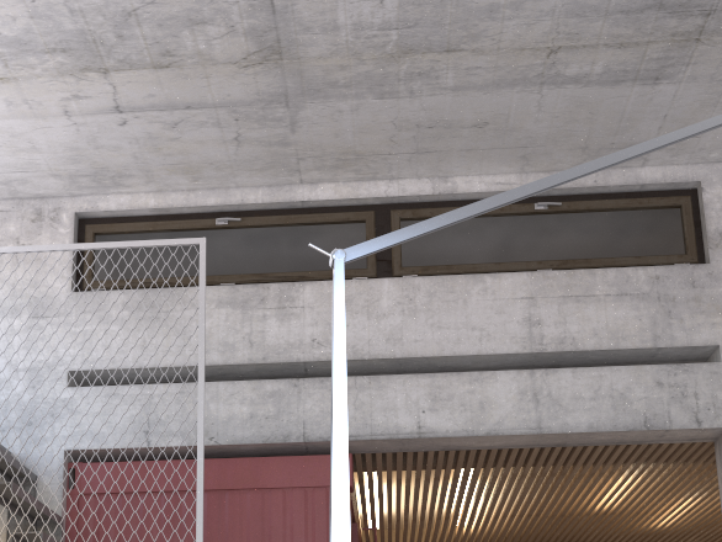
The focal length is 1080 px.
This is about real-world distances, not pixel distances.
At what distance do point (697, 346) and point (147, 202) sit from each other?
3867 millimetres

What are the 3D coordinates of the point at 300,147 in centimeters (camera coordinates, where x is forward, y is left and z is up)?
(735, 40, 79)

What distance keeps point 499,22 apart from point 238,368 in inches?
107

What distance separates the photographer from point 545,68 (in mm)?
6694

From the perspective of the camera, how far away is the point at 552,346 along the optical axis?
7.21 meters

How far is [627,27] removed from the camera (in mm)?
6391

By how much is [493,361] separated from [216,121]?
93.6 inches

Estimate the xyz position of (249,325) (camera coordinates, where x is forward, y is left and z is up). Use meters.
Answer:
(7.34, 0.75, -0.37)

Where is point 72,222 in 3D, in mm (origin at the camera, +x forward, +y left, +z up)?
(7718, 2031, 336)

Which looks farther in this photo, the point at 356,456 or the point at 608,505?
the point at 608,505

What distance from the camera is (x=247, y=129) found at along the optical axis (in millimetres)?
7144

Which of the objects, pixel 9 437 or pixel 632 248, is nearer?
pixel 9 437

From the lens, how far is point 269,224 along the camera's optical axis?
7748 mm

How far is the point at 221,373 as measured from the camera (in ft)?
24.2

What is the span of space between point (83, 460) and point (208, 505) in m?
0.98

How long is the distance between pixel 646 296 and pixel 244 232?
2.77 metres

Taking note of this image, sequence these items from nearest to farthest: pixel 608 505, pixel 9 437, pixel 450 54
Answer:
pixel 450 54 < pixel 9 437 < pixel 608 505

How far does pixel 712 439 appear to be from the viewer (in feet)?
23.5

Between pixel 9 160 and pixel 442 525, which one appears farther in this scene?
pixel 442 525

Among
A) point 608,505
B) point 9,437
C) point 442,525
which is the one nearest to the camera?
point 9,437

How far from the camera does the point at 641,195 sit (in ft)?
25.4

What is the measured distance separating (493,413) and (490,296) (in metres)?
0.82

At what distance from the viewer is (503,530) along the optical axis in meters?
9.85
